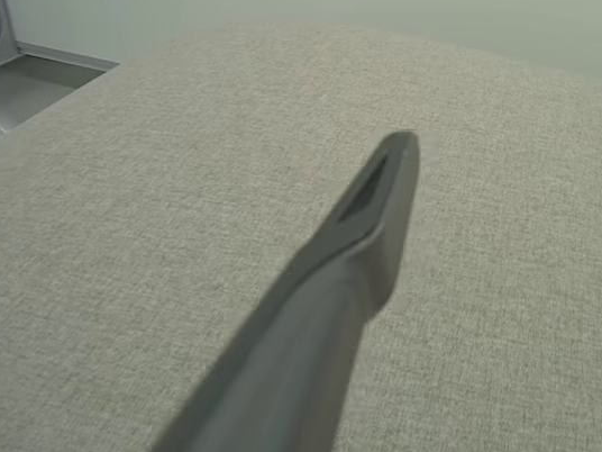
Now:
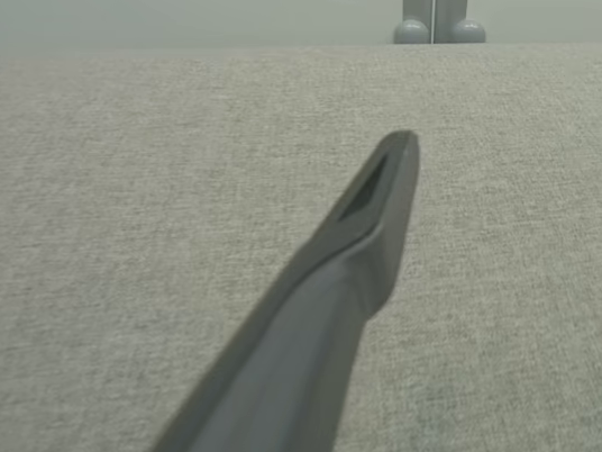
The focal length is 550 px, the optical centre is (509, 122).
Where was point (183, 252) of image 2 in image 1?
[568, 155]
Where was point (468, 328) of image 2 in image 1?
out of view
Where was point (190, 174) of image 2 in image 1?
[560, 124]
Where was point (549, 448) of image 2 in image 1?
out of view
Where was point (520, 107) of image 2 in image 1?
out of view
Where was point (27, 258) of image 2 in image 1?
[497, 137]
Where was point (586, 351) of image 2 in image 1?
out of view
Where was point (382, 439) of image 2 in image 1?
out of view
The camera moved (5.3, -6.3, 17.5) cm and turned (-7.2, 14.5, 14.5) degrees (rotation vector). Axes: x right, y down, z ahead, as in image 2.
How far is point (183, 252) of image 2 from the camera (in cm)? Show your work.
Match in image 1: (568, 155)
Lens distortion: small
Without the rotation = (568, 155) rotated by (7.2, -14.5, -14.5) degrees = (427, 88)
Disparity in x = 427 − 183 = 244 px
Pixels from centre = 427 − 509 = -82 px
Depth = (focal length × move right − pixels from centre × move ahead) ÷ disparity = (550 × 5.3 − (-82) × 17.5) ÷ 244 = (2915 − (-1435)) ÷ 244 = 4350 ÷ 244 = 17.8 cm
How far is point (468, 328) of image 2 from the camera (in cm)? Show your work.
Match in image 1: out of view, so can't triangulate
Estimated depth ≈ 16.5 cm
